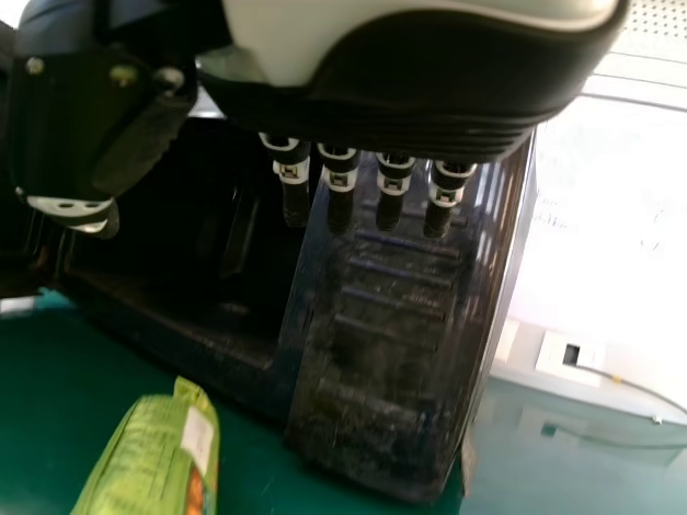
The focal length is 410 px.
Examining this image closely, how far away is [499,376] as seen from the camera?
24.60 inches

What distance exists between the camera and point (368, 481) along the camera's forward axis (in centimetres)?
22.2

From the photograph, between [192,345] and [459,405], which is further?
[192,345]

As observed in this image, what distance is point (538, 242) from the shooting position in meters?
0.647

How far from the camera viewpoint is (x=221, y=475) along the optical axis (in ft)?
0.711

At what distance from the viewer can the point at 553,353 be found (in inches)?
23.25

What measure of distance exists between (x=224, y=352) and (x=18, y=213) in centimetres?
28.5

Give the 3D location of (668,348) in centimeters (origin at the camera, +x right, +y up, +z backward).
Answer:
(49.3, -14.4, -49.4)

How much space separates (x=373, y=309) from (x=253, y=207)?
0.455 m

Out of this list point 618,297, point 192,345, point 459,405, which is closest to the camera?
point 459,405

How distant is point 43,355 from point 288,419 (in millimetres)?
223

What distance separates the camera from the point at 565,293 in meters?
0.608

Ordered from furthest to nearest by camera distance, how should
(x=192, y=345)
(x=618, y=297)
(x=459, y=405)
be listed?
1. (x=618, y=297)
2. (x=192, y=345)
3. (x=459, y=405)

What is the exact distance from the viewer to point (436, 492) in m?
0.211

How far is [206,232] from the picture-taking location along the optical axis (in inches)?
23.58

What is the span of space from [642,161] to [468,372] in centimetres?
59.1

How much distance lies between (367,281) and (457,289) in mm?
51

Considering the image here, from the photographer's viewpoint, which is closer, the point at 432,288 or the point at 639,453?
the point at 432,288

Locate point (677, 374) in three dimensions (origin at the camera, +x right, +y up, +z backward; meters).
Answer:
(0.499, -0.181, -0.476)

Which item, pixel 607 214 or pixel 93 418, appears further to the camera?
pixel 607 214

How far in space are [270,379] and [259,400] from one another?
1.9cm

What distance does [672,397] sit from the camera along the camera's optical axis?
46.9 centimetres

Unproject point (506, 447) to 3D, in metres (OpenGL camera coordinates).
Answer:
(0.149, -0.179, -0.340)
